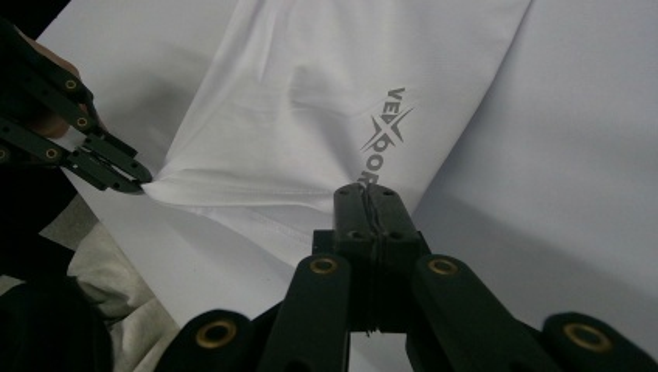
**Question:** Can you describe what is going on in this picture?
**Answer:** A piece of white fabric with grey lettering lies on a pale, smooth surface. Two black grippers with brass-coloured pivots are at the fabric, one coming in from the left and the other from the bottom of the view.

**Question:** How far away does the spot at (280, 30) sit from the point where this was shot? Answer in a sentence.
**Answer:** Measured from the camera, the spot at (280, 30) is 24.1 cm away.

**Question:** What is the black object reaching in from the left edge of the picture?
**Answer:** Another gripper

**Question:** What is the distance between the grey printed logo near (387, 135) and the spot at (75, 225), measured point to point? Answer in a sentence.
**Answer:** The segment joining the grey printed logo near (387, 135) and the spot at (75, 225) has a length of 159.9 cm.

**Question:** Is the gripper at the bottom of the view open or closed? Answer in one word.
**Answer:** Closed

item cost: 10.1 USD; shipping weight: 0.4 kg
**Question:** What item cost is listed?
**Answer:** The listed item cost is 10.1 USD.

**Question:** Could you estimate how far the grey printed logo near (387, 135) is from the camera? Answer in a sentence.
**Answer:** In camera coordinates, the grey printed logo near (387, 135) has a depth of 17.3 cm.

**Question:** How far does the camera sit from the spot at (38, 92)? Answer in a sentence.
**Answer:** The spot at (38, 92) lies at roughly 18.6 cm from the camera.

